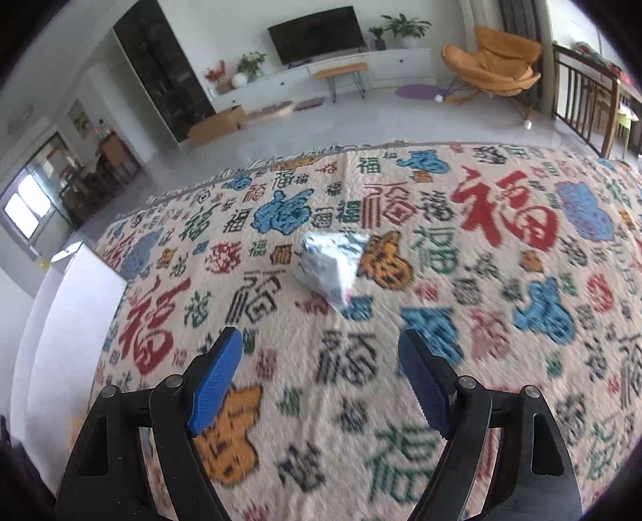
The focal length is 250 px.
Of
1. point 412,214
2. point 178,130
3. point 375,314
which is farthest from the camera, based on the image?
point 178,130

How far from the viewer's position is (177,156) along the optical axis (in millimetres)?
2510

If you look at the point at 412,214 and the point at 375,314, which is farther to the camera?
the point at 412,214

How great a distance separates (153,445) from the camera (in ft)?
0.476

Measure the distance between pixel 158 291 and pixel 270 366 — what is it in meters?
0.190

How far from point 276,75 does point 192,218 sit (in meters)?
2.417

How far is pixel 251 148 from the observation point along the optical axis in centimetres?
175.1

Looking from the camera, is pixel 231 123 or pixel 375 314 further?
pixel 231 123

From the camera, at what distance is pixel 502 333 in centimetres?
13.0

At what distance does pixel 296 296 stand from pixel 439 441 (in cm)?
15.1

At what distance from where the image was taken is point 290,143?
1.595 m

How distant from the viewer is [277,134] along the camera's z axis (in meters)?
1.766

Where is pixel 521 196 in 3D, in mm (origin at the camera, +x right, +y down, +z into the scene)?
(212, -72, 186)

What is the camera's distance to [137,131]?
2.689 metres

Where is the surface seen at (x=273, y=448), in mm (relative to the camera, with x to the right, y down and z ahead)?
(-30, 123, 132)

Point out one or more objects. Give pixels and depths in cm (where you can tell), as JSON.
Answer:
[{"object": "small silver snack packet", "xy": [331, 269], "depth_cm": 16.6}, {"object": "orange chair", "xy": [496, 64]}]

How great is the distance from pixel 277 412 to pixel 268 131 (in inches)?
86.30

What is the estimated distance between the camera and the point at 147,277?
0.947 ft
